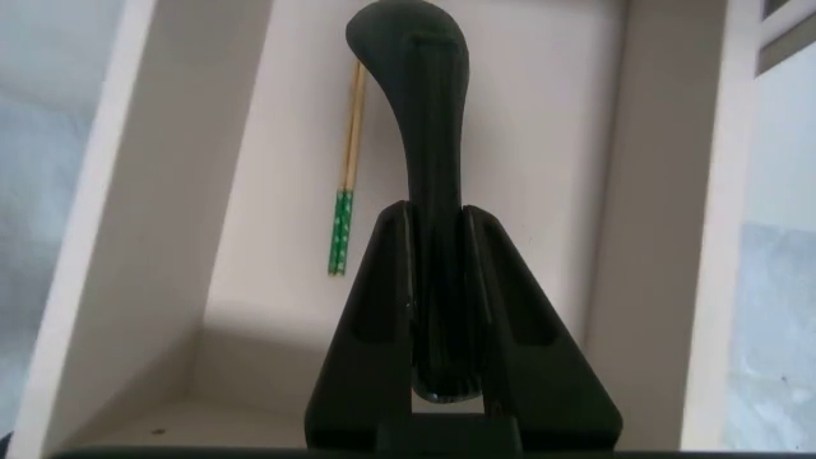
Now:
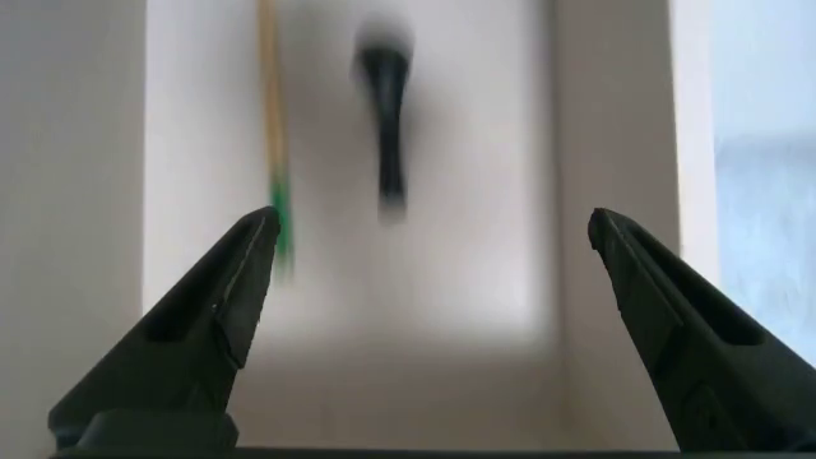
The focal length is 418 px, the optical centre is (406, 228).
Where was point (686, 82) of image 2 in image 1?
[720, 214]
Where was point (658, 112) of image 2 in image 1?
[692, 235]
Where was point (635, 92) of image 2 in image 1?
[674, 211]
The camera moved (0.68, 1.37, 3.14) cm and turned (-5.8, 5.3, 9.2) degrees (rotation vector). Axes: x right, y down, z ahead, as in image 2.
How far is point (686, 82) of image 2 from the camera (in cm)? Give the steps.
In image 1: (720, 214)
Lens distortion: small
With the camera's turn undone = (720, 214) rotated by (5.8, -5.3, -9.2) degrees = (658, 129)
Parallax in y = 129 - 82 = 47 px
Pixels from centre = 129 - 228 = -99 px
Depth = (focal length * move down - pixels from centre * move ahead) / parallax = (418 * 1.37 - (-99) * 3.14) / 47 = (572.66 - (-310.86)) / 47 = 883.52 / 47 = 18.8 cm
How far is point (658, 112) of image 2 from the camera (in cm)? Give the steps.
In image 1: (692, 235)
Lens distortion: small
With the camera's turn undone = (692, 235) rotated by (5.8, -5.3, -9.2) degrees = (635, 153)
Parallax in y = 153 - 112 = 41 px
Pixels from centre = 153 - 228 = -75 px
Depth = (focal length * move down - pixels from centre * move ahead) / parallax = (418 * 1.37 - (-75) * 3.14) / 41 = (572.66 - (-235.5)) / 41 = 808.16 / 41 = 19.7 cm
